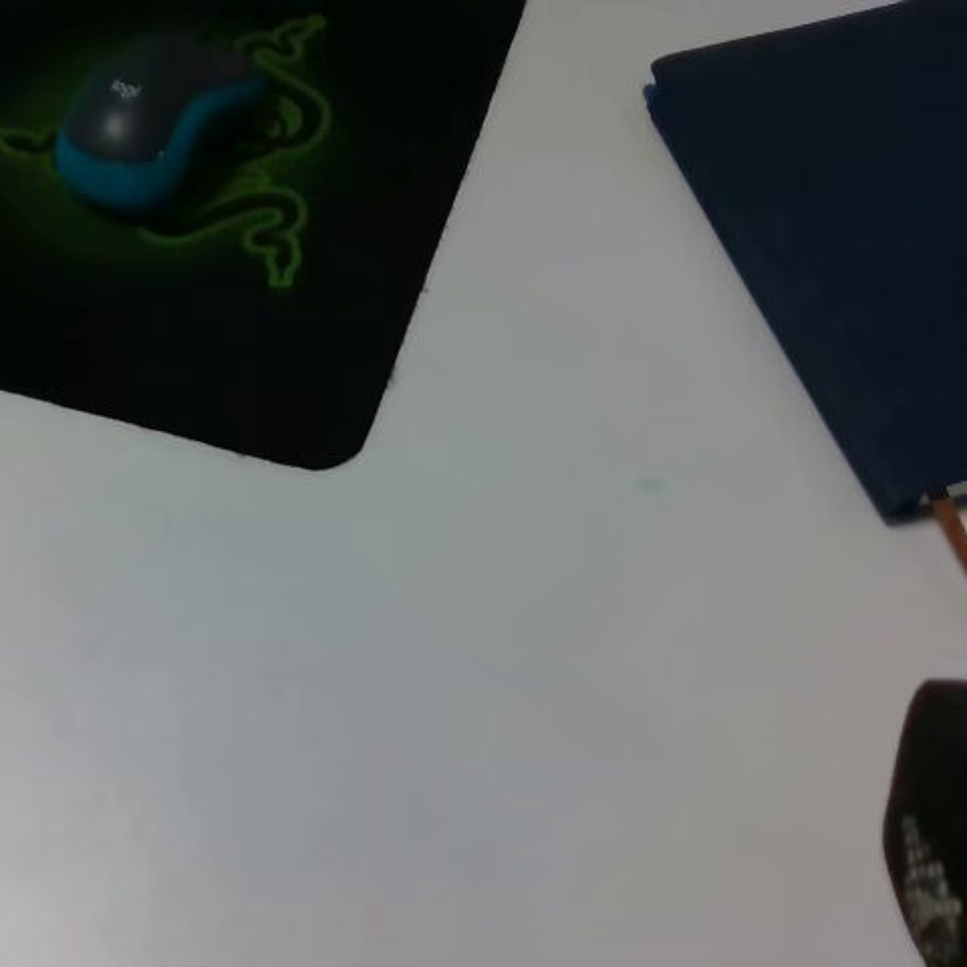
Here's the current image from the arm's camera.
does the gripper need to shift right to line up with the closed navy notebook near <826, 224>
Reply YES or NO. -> YES
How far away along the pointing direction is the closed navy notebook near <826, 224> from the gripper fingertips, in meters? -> 0.339 m
